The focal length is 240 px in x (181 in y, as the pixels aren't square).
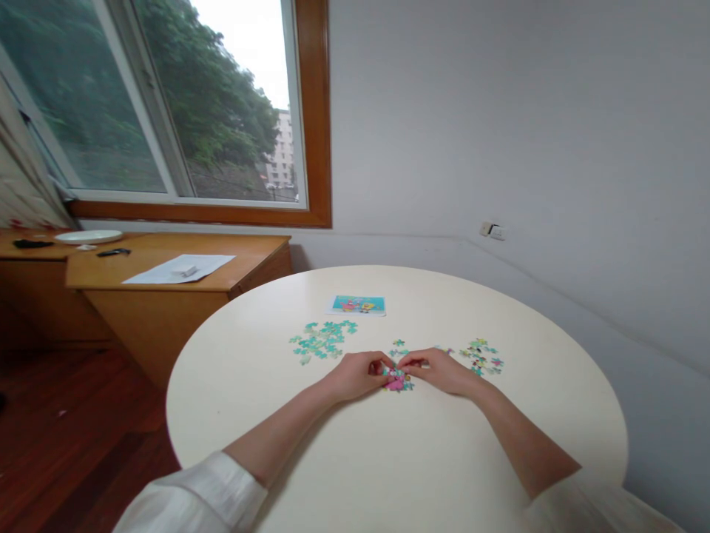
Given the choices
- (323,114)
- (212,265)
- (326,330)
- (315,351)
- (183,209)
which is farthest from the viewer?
(183,209)

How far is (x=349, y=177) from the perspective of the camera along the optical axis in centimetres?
129.2

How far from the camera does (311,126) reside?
3.910ft

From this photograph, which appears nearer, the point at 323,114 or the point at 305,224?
the point at 323,114

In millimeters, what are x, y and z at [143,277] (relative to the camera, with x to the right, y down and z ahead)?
(-658, 45, 789)

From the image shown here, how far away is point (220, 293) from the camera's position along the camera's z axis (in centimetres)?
76.2

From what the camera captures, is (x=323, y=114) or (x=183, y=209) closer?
(x=323, y=114)

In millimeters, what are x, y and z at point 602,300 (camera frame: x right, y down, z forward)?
(728, 132, 644)

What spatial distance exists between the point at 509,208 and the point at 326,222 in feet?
3.208

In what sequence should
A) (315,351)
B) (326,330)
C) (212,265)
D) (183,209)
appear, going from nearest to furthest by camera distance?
(315,351) → (326,330) → (212,265) → (183,209)

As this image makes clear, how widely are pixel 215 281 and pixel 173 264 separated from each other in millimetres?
228

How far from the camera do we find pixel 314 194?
54.07 inches

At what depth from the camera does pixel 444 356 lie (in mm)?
342

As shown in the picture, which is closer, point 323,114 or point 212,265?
point 212,265

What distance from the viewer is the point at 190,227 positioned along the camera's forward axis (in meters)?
1.478

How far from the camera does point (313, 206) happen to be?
1.410 m

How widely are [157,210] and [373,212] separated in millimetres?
1237

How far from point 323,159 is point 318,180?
0.459 feet

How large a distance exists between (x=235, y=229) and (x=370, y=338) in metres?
1.346

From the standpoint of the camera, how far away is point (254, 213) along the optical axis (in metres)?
1.442

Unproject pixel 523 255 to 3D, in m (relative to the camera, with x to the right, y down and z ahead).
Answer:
(0.719, -0.063, 0.965)

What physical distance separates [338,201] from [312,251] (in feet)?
1.459

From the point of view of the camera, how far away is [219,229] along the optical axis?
147.6 centimetres
